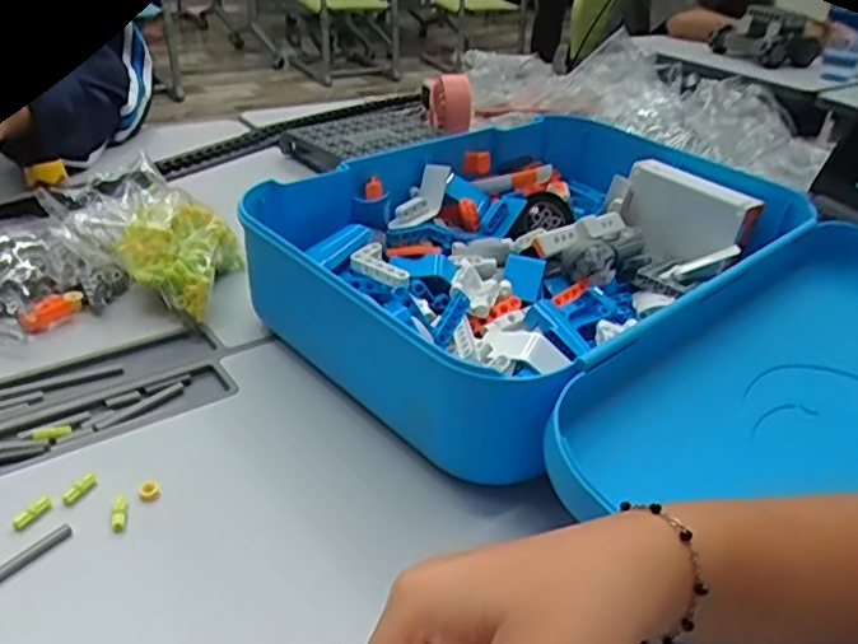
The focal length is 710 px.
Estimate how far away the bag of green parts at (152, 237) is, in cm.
54.2
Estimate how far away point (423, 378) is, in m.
0.500
